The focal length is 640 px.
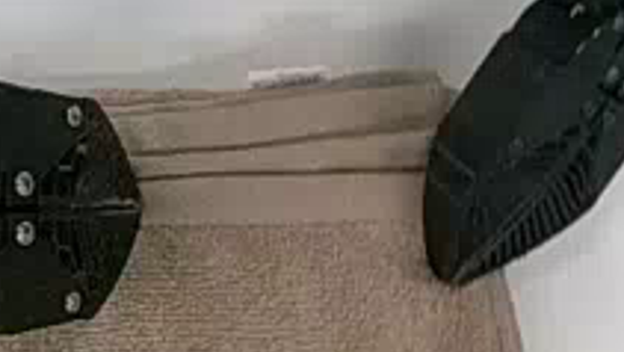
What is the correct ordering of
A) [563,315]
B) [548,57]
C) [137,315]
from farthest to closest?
[563,315] > [137,315] > [548,57]

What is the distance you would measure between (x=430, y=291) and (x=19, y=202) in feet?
0.45

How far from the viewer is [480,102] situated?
0.19 meters

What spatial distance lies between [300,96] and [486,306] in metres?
0.10

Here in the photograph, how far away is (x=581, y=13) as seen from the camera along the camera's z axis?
0.17 metres

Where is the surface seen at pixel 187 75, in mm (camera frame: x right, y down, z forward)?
(-42, -34, 226)

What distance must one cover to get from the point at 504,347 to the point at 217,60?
0.474 ft

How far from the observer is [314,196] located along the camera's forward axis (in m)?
0.23

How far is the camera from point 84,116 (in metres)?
0.18

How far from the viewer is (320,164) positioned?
22.5cm

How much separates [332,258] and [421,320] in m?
0.04

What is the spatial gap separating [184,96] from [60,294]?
0.08m

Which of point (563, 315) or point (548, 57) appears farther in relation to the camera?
point (563, 315)

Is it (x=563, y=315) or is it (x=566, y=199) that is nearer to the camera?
(x=566, y=199)

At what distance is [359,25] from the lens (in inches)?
9.42

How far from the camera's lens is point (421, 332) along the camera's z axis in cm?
22.2

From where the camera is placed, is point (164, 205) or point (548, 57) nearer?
point (548, 57)

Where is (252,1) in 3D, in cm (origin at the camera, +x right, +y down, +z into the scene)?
(-2.1, -6.2, 23.2)

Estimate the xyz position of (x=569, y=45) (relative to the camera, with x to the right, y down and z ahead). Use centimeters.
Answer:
(7.0, -3.5, 17.1)

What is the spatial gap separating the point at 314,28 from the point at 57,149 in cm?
10.5

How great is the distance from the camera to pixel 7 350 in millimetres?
196

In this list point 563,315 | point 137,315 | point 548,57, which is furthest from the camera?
point 563,315

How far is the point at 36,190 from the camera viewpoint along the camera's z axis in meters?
0.16
